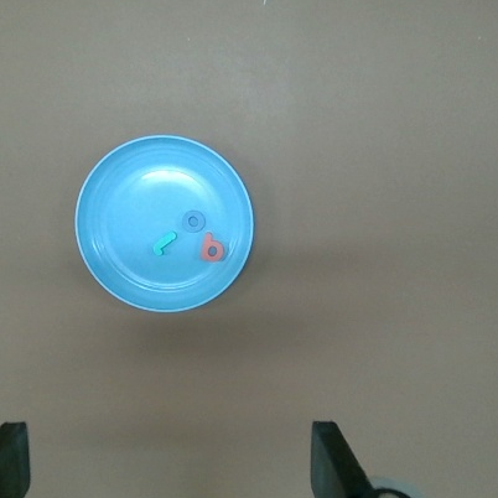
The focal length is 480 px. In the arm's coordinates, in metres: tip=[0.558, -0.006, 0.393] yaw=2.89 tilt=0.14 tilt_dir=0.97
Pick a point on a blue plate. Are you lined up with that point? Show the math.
Blue plate: at (164, 219)
Spot straight below the gripper: (208, 231)
Error right in the image ≈ -0.051 m
Error up in the image ≈ 0.014 m
Image right, in the arm's axes = (cos(yaw), sin(yaw)) = (cos(2.89), sin(2.89)) = (-0.969, 0.249)
Image up, in the arm's axes = (-sin(yaw), cos(yaw)) = (-0.249, -0.969)
Move = error right * image right + error up * image up = -0.051 * (-0.969, 0.249) + 0.014 * (-0.249, -0.969) = (0.046, -0.026) m
Target = tip + move = (0.558, -0.006) + (0.046, -0.026) = (0.604, -0.032) m
Length of the move = sqrt(0.046^2 + (-0.026)^2) = 0.053 m
Lined up (within 0.02 m)? 0.053 >= 0.02, so no
